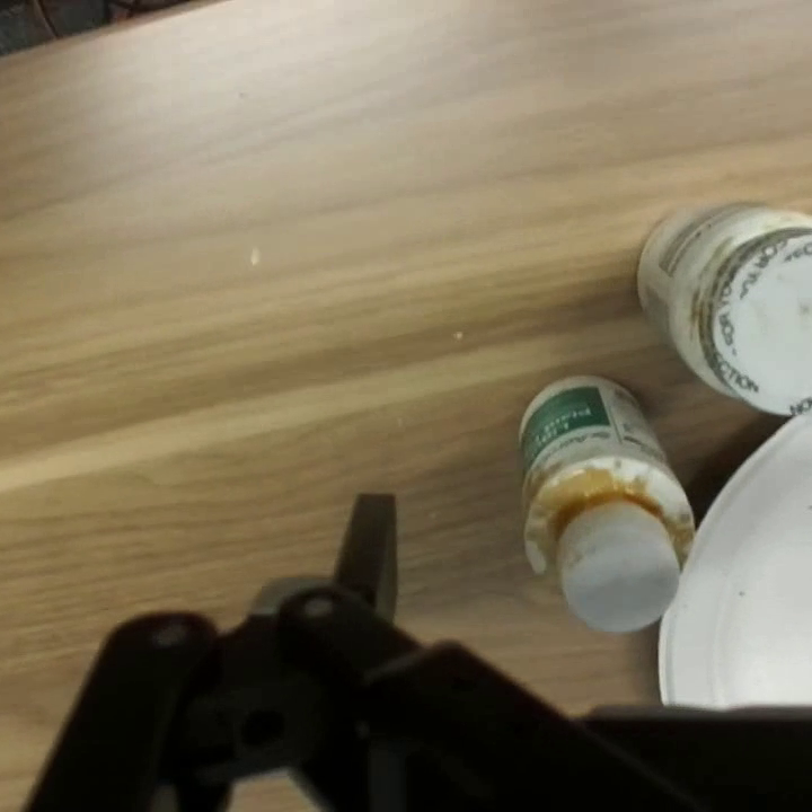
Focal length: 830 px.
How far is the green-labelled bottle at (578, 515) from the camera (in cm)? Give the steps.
Physical size ≈ 4.0 cm
Opposite edges: (524, 544), (670, 468)
Size in pixels = √((670 − 524)² + (544 − 468)²) = 165 px
Depth = focal length × physical size / size in pixels = 830 × 4.0 / 165 = 20.1 cm
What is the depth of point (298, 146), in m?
0.251
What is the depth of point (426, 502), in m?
0.284
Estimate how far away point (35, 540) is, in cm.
29.6
